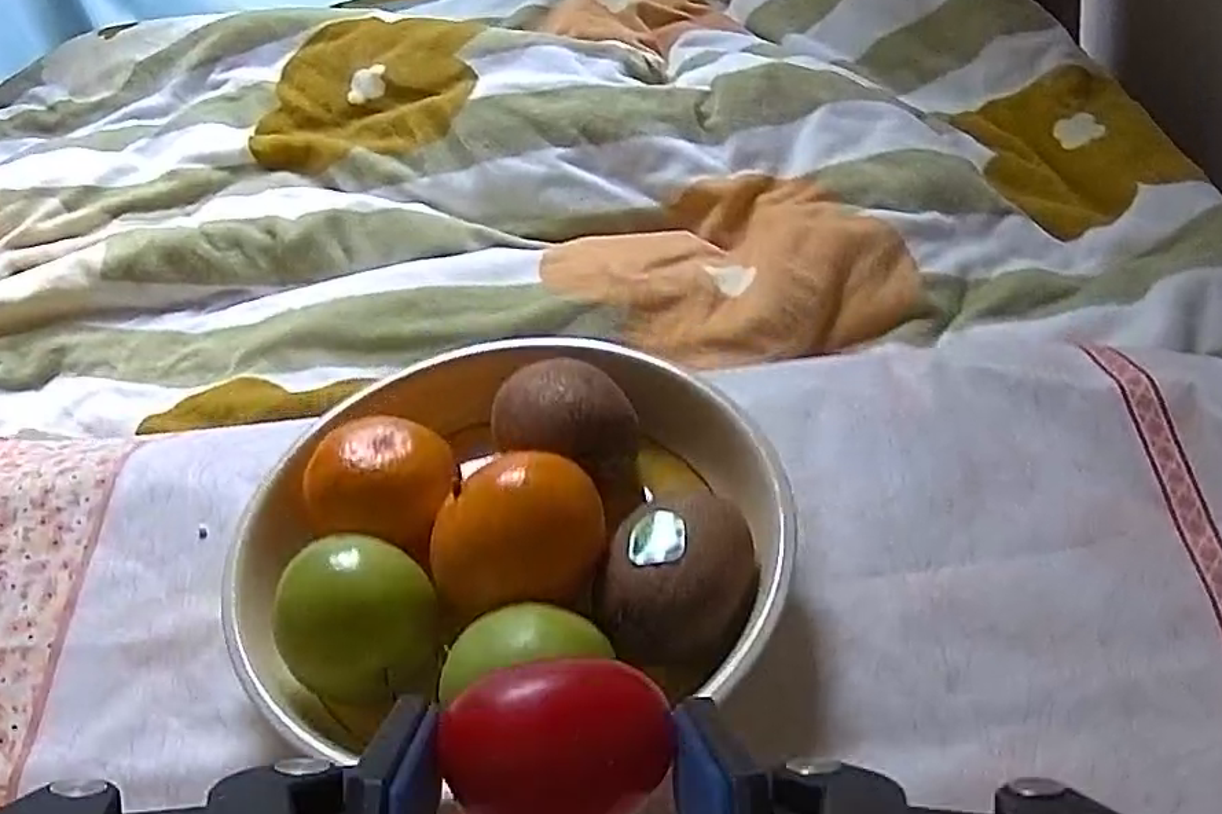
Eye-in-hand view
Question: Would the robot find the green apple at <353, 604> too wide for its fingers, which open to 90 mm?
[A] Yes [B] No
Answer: B

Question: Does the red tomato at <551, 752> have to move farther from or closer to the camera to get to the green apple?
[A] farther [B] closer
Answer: A

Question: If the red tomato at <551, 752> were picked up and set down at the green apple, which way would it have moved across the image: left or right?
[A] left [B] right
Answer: A

